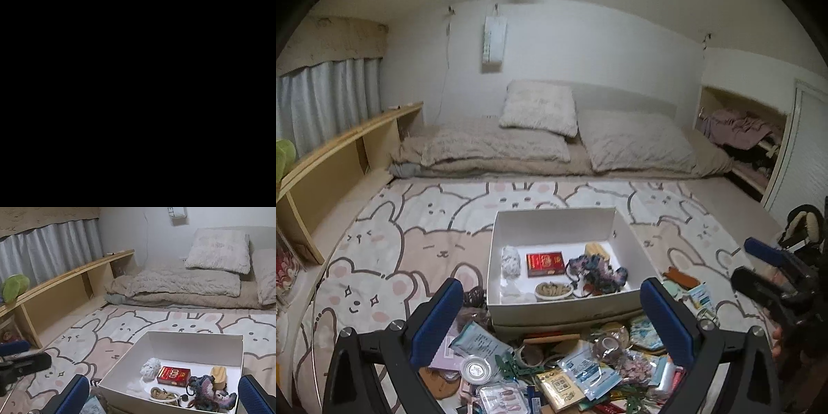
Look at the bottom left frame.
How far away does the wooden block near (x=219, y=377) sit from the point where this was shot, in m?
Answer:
0.437 metres
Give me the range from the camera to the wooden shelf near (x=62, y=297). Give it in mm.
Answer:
1096 millimetres
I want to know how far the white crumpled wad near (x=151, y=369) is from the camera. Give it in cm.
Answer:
52.6 centimetres
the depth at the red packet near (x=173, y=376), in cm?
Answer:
49.9 centimetres
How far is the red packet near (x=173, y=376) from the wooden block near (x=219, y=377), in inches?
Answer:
5.3 inches
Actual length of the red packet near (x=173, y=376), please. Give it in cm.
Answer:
9.0 centimetres
